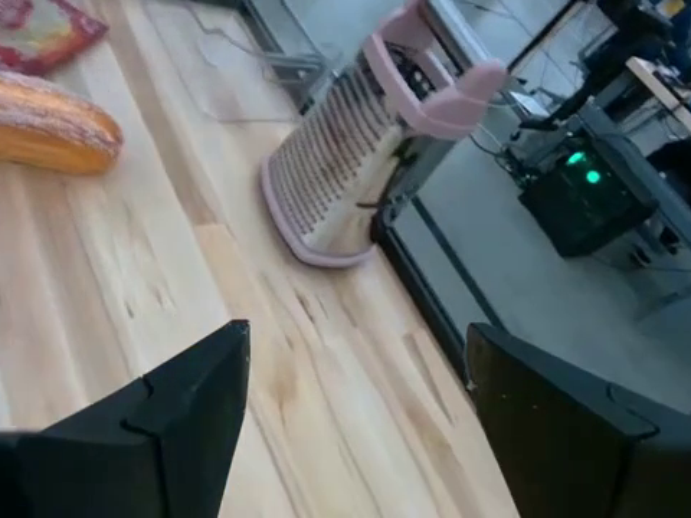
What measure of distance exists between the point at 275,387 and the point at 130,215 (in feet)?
0.669

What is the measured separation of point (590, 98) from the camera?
122.06 inches

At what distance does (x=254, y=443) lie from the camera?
36.2 centimetres

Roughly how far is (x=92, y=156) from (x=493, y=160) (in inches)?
118.02

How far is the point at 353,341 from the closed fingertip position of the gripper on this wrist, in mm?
370

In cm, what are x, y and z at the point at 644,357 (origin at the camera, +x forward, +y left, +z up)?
(264.9, -163.3, -54.1)

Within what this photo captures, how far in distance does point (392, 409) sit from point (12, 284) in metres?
0.341

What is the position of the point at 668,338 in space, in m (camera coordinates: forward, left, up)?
(2.935, -1.951, -0.484)

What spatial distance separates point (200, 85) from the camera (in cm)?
56.4

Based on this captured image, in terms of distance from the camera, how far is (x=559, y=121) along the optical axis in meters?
3.346

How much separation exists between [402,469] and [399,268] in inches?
8.97

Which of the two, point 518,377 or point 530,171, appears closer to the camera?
point 518,377

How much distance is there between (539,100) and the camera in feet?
12.060

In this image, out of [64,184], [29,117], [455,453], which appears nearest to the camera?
[29,117]

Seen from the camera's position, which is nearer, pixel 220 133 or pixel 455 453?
pixel 455 453

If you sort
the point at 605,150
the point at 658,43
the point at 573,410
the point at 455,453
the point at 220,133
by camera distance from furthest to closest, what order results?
the point at 658,43 > the point at 605,150 > the point at 220,133 > the point at 455,453 > the point at 573,410

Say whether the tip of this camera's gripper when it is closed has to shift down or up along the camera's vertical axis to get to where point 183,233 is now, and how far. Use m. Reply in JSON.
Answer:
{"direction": "up", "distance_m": 0.043}

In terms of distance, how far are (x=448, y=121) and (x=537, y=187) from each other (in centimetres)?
275.8

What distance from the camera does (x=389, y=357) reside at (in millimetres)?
488

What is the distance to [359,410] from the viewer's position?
1.418ft

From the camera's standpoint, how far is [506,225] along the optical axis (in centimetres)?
269.6

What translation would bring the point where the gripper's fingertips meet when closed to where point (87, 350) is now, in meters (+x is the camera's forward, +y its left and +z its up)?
(0.222, 0.194, -0.048)

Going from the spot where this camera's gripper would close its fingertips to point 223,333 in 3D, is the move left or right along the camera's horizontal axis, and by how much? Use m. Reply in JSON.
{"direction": "left", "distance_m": 0.029}

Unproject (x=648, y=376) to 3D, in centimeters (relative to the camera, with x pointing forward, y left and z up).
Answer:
(255.5, -159.8, -62.0)

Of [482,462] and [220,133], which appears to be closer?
[482,462]

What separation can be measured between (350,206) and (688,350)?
3358mm

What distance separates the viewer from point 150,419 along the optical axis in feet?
0.199
